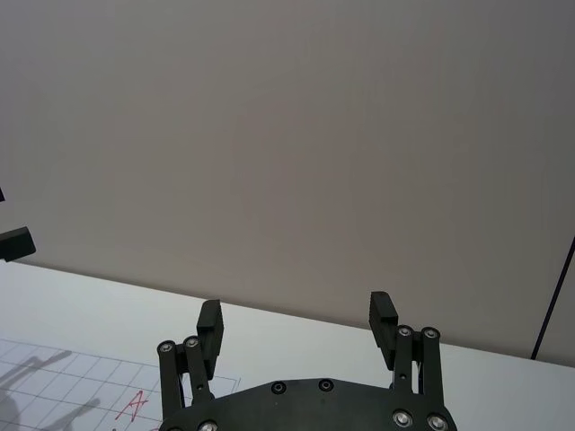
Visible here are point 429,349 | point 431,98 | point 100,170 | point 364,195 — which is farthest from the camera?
point 100,170

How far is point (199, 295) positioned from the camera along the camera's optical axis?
0.499 metres

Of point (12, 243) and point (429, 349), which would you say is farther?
point (12, 243)

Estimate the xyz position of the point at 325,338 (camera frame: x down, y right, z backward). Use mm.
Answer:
(144, 42, -411)

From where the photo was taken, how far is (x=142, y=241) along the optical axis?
48.7 cm

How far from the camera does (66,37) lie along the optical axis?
403mm

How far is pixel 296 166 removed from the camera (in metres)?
0.401

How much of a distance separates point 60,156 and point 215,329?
43.6cm

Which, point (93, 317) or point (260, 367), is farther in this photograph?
point (93, 317)

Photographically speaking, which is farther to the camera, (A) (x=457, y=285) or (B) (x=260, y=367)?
(A) (x=457, y=285)

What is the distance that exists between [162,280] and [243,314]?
14.1 cm

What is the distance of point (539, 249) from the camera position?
1.253 feet

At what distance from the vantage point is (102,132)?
1.436ft

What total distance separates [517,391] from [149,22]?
0.542m

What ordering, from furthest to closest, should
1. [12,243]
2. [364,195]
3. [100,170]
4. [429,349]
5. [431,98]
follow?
[100,170], [364,195], [431,98], [12,243], [429,349]

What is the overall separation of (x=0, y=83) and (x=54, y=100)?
0.076m

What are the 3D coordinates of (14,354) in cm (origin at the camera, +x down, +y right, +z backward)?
(14.9, -29.4, -37.5)

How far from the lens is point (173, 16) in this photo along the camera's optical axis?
14.57 inches

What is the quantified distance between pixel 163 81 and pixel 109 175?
0.149m

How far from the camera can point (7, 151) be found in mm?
479

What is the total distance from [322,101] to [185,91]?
6.13 inches

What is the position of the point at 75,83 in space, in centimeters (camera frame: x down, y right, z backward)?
(-16.0, -25.8, -42.2)

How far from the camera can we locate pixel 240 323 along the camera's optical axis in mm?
428
